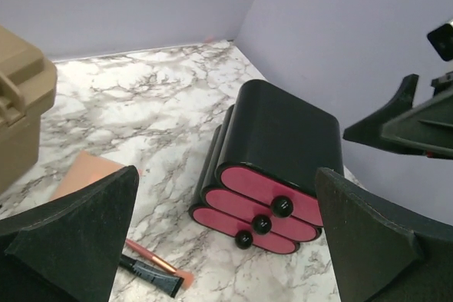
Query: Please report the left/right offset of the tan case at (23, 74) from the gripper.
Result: Left by 21.0 centimeters.
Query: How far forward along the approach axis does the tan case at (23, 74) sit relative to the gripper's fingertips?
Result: 15.7 centimeters.
